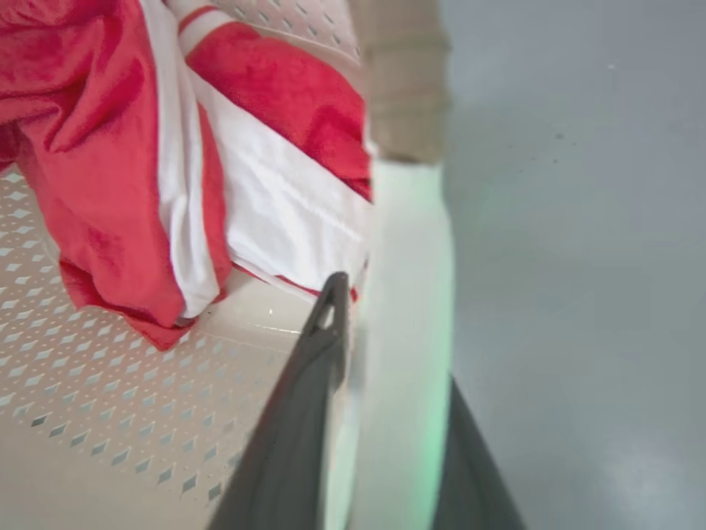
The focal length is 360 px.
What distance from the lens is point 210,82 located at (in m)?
0.174

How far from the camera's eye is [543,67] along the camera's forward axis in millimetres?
180

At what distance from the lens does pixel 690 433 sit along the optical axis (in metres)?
0.207

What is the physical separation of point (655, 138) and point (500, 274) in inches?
4.05

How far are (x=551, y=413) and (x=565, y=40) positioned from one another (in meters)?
0.217

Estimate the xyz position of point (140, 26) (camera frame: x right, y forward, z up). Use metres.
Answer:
(-0.090, 0.149, 0.100)

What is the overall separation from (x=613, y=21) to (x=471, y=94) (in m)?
0.072

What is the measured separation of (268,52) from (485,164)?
12.7cm

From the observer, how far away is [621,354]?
20.7 cm

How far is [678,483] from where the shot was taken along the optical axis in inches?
8.56

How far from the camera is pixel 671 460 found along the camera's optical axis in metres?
0.215

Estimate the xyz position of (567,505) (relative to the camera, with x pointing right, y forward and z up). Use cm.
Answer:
(15.0, 24.9, -16.9)

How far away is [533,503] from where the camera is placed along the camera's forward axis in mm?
256

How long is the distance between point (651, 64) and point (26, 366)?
0.370 m

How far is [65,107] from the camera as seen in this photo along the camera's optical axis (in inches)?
6.66

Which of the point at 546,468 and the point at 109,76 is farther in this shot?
the point at 546,468

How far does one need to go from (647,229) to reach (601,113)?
6.6 centimetres

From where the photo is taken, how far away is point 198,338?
0.236m

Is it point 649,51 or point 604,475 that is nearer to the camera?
point 649,51

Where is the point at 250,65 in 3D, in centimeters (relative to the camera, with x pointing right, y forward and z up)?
(-5.0, 17.3, 9.6)
